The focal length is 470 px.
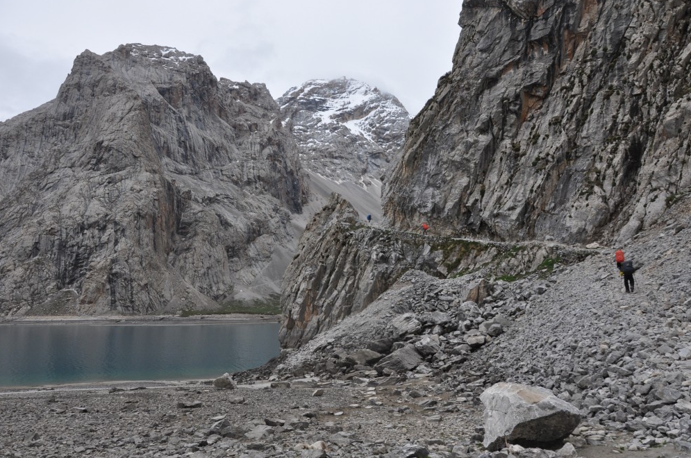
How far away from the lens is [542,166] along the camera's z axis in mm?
46068

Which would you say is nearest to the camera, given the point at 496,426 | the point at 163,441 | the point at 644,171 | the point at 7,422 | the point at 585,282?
the point at 496,426

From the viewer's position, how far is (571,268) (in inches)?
1147

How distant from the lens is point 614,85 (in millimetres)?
43495

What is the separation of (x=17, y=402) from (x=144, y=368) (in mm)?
37031

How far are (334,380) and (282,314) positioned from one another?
2927cm

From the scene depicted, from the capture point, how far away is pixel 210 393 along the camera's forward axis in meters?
26.7

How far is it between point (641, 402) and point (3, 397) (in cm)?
3902

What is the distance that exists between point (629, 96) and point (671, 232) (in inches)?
815

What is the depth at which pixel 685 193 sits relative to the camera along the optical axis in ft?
101

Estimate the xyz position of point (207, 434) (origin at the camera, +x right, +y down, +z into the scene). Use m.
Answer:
(-4.82, 7.20, 16.69)

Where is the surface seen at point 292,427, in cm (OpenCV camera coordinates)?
(-192, 714, 1712)

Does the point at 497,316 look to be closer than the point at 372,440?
No

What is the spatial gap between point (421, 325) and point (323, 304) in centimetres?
1982

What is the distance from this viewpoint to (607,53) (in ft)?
151

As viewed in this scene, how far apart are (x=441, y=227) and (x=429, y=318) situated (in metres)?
26.5

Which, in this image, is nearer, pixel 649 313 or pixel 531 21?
pixel 649 313

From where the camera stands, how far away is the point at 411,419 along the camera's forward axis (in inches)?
696

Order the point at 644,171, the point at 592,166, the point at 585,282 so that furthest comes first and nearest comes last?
1. the point at 592,166
2. the point at 644,171
3. the point at 585,282

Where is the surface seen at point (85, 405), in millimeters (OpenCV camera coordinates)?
(-13077, 8902, 23981)

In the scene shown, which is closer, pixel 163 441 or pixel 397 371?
pixel 163 441

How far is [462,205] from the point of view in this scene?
53.9 m

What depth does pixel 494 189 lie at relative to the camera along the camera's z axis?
50835 mm
